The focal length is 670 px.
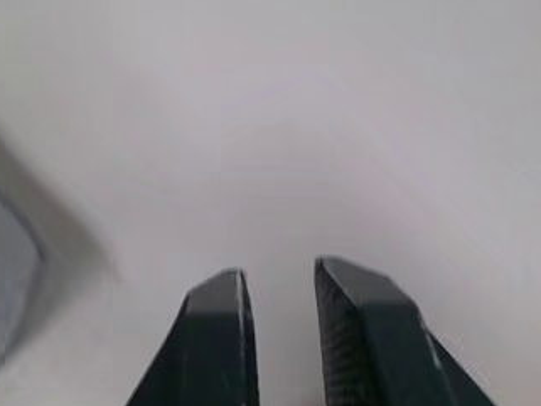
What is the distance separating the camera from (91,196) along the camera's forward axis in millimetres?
224

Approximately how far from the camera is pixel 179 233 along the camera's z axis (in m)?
0.23

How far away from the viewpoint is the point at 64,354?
0.620 feet

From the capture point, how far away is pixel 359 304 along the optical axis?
0.08 m

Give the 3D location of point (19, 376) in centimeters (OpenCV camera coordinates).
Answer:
(-7.1, 4.9, 18.2)

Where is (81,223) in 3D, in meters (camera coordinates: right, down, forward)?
(-0.062, 0.007, 0.217)

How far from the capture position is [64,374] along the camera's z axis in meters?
0.18

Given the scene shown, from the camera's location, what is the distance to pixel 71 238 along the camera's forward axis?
0.21 meters

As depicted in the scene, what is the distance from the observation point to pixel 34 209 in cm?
21.4

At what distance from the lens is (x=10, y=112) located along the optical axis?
235 millimetres

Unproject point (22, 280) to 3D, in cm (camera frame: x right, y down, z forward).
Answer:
(-7.6, 2.4, 19.9)

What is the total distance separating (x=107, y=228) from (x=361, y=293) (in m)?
0.15

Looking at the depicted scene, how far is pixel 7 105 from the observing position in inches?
9.31
